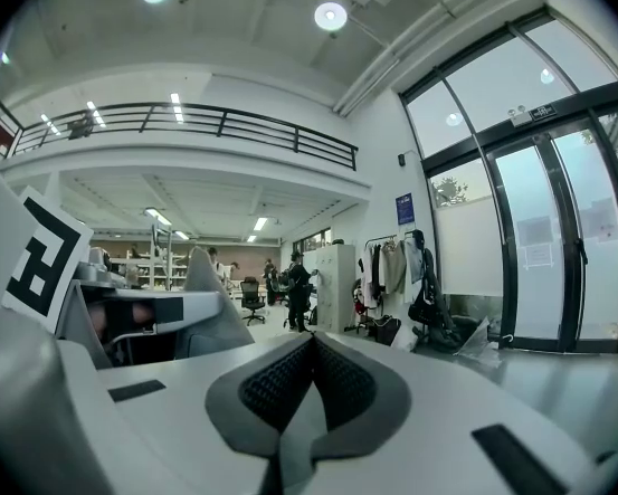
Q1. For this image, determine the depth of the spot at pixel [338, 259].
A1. About 3.065 m.

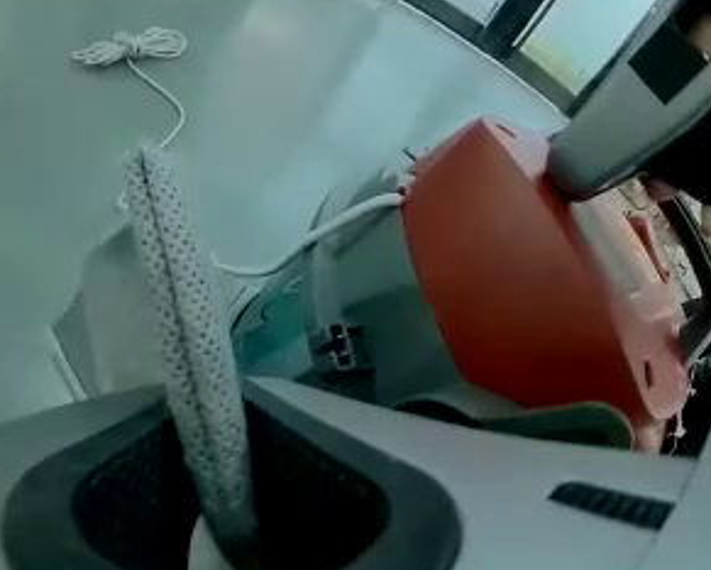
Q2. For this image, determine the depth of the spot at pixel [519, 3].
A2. About 1.911 m.

